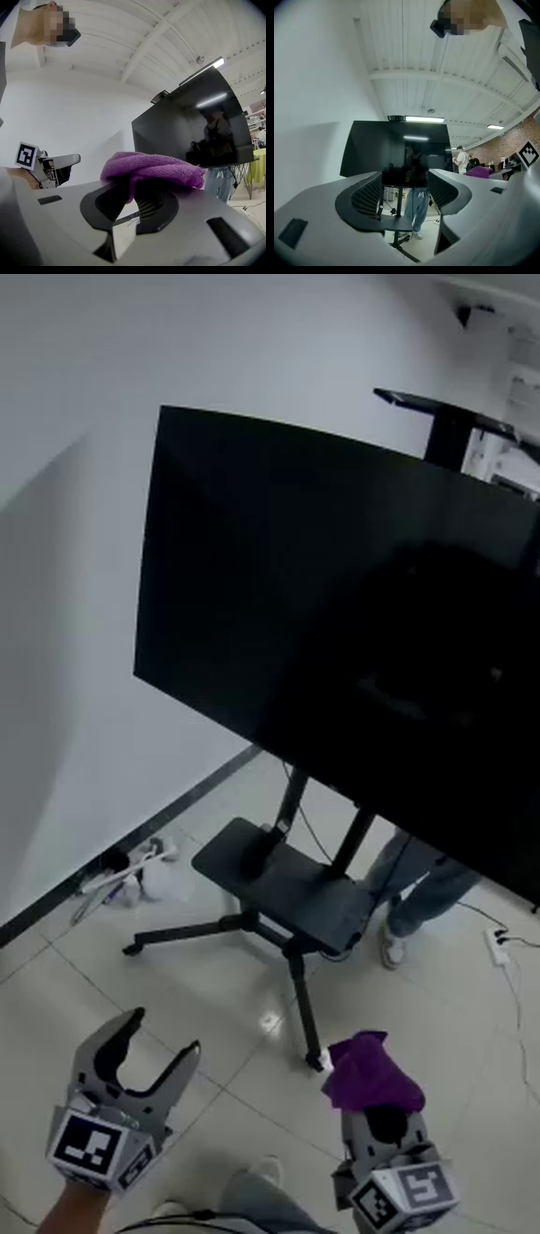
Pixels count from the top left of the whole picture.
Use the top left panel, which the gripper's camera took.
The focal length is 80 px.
The surface at [124, 84] is how far from the camera?
A. 1.7 meters
B. 3.2 meters

A

How far into the scene is the surface at [90, 119], counting from the camera?
A. 1.1 meters
B. 2.0 meters
C. 3.5 meters

A

Which is the far one, the surface at [80, 106] or the purple cloth seen at [150, 169]?
A. the purple cloth seen at [150, 169]
B. the surface at [80, 106]

B

Taking 2 meters as the threshold, is the surface at [107, 88] beyond it from the camera?
A. No
B. Yes

A

What is the distance between the camera and the surface at [89, 175]?
A. 0.9 meters
B. 0.5 meters

A

depth of the surface at [125, 114]
A. 0.5 meters
B. 0.9 meters
C. 0.3 meters
D. 1.5 meters

D

depth of the surface at [125, 125]
A. 1.4 meters
B. 2.3 meters
C. 3.6 meters

A

Estimate, in the real 3D scene, the distance from the surface at [107, 88] to the purple cloth seen at [150, 169].
A. 1.2 meters
B. 1.7 meters

B

